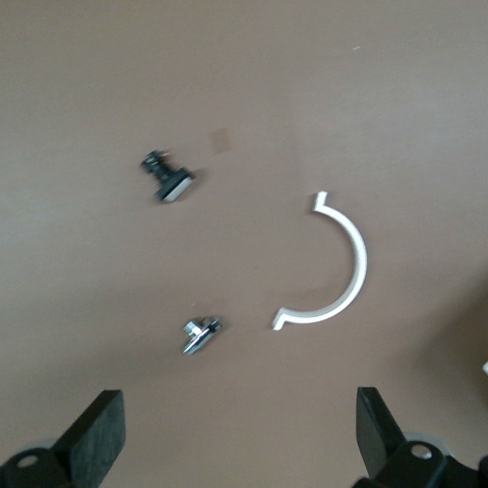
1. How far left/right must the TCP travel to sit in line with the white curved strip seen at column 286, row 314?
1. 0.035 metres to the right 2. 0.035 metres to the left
1. 0.035 metres to the right
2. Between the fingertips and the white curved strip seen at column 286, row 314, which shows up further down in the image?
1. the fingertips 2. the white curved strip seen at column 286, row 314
1. the fingertips
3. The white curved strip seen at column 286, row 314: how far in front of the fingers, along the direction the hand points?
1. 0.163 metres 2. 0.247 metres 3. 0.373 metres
3. 0.373 metres
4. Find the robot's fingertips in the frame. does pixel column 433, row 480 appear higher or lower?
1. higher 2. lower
2. lower
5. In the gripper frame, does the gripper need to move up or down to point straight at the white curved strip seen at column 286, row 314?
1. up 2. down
2. down
